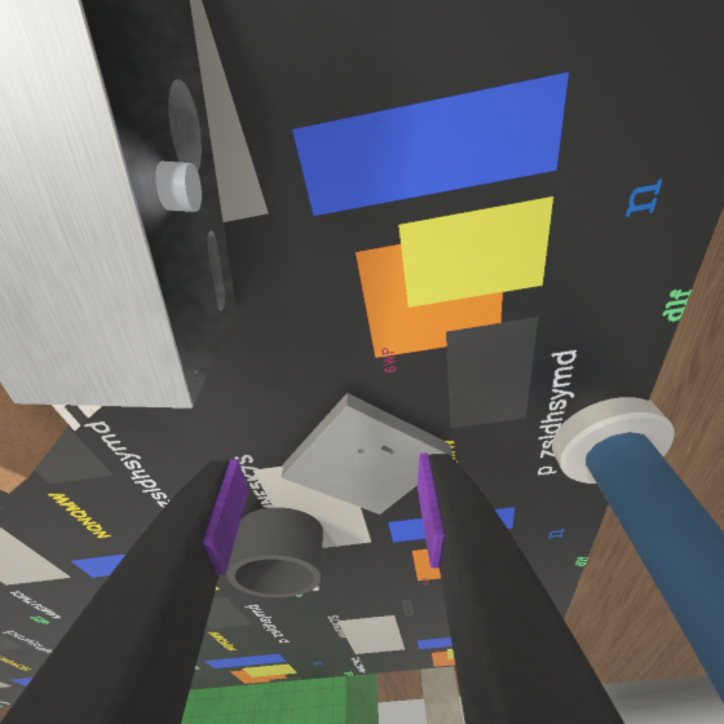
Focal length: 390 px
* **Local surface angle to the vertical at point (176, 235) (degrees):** 0
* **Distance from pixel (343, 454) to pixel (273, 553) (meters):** 0.123
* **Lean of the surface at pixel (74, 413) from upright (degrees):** 66
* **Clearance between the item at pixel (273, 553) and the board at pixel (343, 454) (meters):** 0.057
